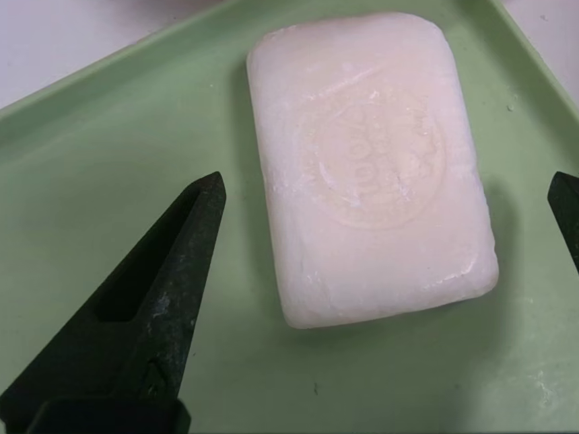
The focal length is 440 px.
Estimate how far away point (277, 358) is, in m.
0.13
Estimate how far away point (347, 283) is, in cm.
10.9
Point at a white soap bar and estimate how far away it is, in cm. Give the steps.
Location: (369, 167)
Edges: (345, 17), (394, 315)
Size in the image = sqrt((394 - 345)^2 + (315 - 17)^2) = 302 px
Actual size: about 8.4 cm
Depth = focal length * actual size / size in the image = 440 * 8.4 / 302 = 12.2 cm
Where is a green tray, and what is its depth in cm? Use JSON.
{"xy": [56, 227], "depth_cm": 13.6}
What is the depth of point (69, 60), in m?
0.15
